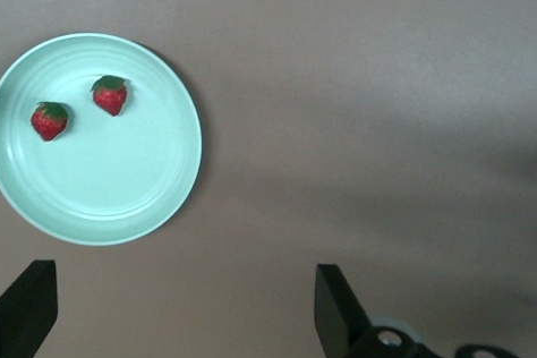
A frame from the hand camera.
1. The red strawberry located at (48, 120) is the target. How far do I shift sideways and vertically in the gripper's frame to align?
139 millimetres to the left / 44 millimetres up
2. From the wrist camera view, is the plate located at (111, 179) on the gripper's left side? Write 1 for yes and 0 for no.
1
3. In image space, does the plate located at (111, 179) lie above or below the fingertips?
above
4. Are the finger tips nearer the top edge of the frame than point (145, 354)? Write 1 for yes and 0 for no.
1
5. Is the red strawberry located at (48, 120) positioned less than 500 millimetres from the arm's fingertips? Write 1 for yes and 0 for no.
1
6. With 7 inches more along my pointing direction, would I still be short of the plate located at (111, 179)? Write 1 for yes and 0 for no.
1
